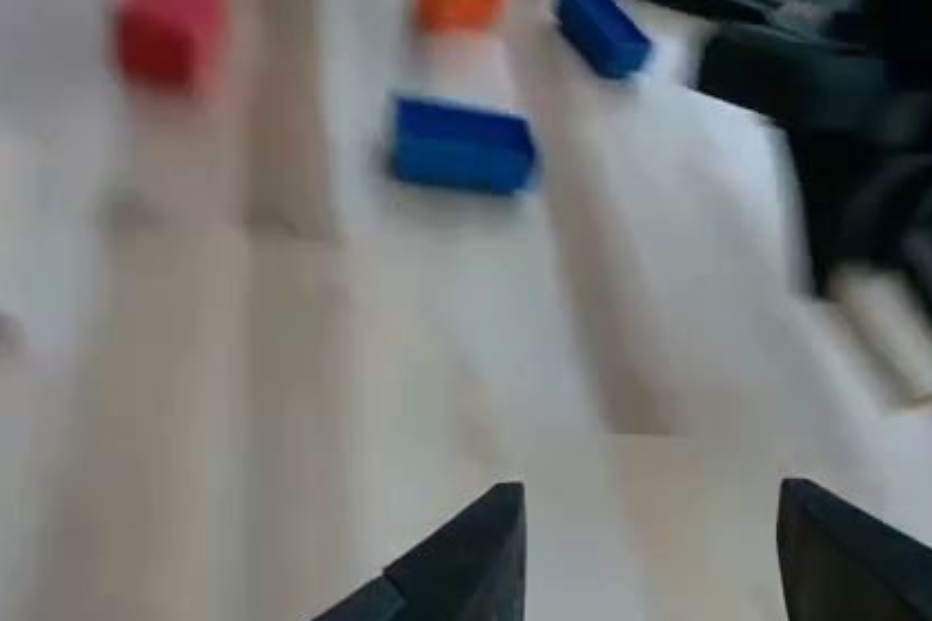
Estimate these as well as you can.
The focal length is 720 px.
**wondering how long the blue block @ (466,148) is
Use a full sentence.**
In the real world, the longest dimension of the blue block @ (466,148) is about 64mm.

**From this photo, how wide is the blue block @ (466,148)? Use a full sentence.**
A gripper closing on the blue block @ (466,148) needs an opening of about 38mm.

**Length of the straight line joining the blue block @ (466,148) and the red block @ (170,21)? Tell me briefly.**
Straight-line distance, the blue block @ (466,148) to the red block @ (170,21): 123mm.

